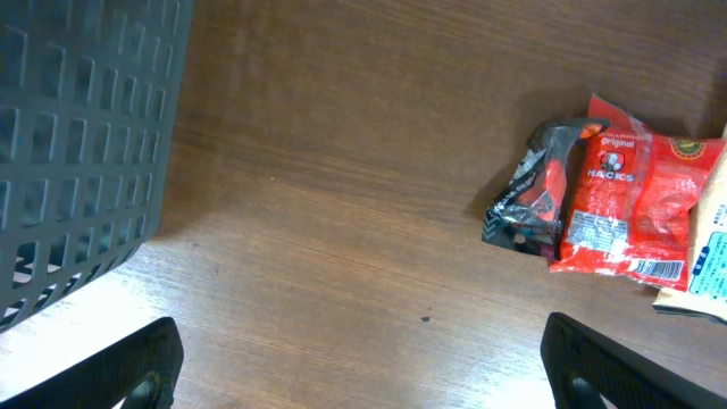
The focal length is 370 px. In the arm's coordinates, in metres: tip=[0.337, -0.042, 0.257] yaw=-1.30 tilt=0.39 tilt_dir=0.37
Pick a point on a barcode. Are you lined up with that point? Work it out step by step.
Barcode: at (665, 270)
Going straight down, the gripper lands at: (375, 222)
Error right in the image ≈ 0.257 m
Error up in the image ≈ -0.036 m
Image right, in the arm's axes = (cos(yaw), sin(yaw)) = (cos(-1.30), sin(-1.30)) = (0.267, -0.964)
Image up, in the arm's axes = (-sin(yaw), cos(yaw)) = (0.964, 0.267)
Move = error right · image right + error up · image up = 0.257 · (0.267, -0.964) + (-0.036) · (0.964, 0.267) = (0.034, -0.257) m
Goal = tip + move = (0.337, -0.042) + (0.034, -0.257) = (0.371, -0.299) m
Distance to move = √(0.034² + (-0.257)²) = 0.259 m
Lined up (within 0.02 m)? 0.259 ≥ 0.02, so no
